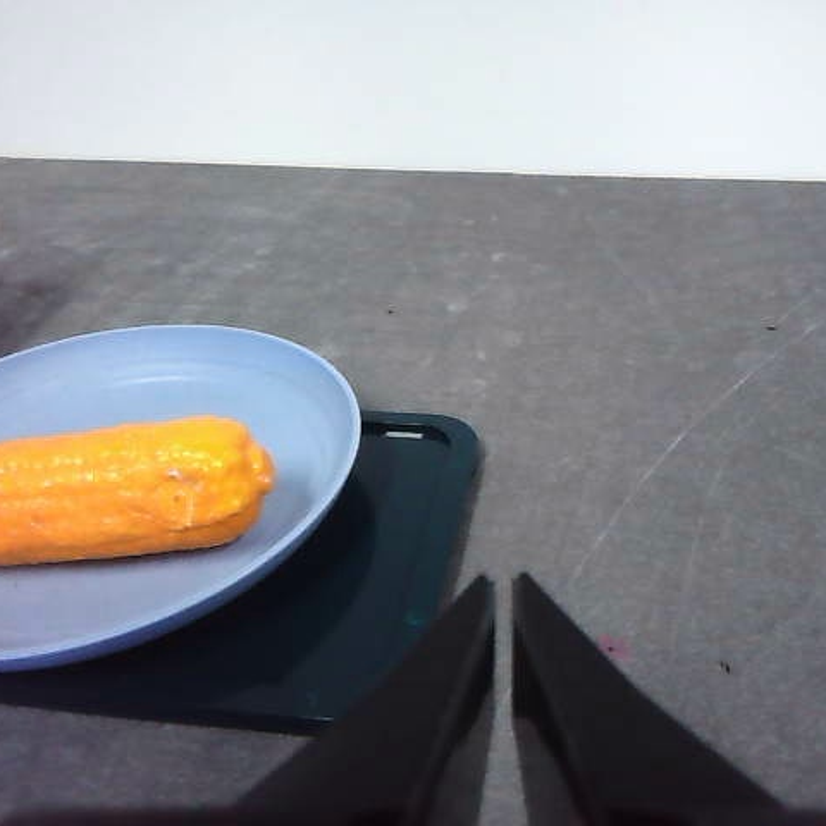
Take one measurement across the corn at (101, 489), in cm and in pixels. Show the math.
Actual size ≈ 4.4 cm
Opposite edges: (95, 431), (108, 556)
Apparent size = √((108 - 95)² + (556 - 431)²) = 126 px
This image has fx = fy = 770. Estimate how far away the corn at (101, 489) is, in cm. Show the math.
Depth = focal length · actual size / apparent size = 770 · 4.4 / 126 = 26.9 cm
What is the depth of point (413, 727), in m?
0.077
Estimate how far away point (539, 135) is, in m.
0.692
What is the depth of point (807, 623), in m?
0.268
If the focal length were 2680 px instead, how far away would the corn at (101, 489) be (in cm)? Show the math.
Depth = focal length · actual size / apparent size = 2680 · 4.4 / 126 = 93.6 cm
